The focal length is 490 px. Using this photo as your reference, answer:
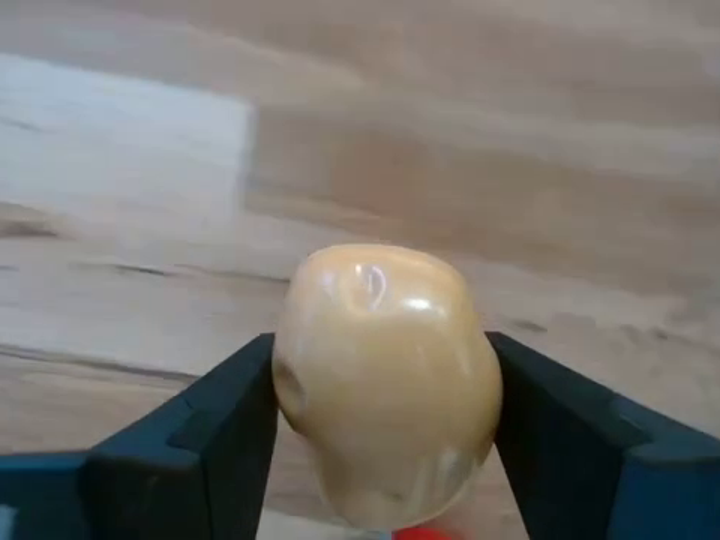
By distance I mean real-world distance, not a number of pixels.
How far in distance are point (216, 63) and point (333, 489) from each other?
0.120m

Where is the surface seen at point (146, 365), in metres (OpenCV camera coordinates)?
(-0.071, 0.032, 0.157)

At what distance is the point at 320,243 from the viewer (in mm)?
150

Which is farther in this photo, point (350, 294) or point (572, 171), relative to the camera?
point (572, 171)

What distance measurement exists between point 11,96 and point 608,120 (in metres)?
0.179

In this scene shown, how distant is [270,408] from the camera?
0.090 metres

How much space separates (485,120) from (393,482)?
10.3 centimetres

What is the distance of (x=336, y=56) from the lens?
141mm

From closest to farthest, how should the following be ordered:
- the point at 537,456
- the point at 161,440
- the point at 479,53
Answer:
the point at 161,440
the point at 537,456
the point at 479,53

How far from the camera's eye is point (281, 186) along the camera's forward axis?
0.483 ft

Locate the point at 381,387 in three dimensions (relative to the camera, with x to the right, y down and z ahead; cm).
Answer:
(0.4, 2.0, 8.4)

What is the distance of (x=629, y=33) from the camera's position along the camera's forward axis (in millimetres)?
139

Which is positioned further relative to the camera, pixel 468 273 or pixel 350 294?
pixel 468 273

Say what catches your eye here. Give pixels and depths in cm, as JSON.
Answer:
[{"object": "tabletop", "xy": [30, 195], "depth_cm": 14.8}, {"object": "potato", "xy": [387, 381], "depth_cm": 8.4}]

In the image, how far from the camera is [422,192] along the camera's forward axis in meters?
0.147

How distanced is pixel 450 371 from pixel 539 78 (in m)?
0.098

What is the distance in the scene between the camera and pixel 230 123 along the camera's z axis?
144 millimetres

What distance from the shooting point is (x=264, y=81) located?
0.142 metres
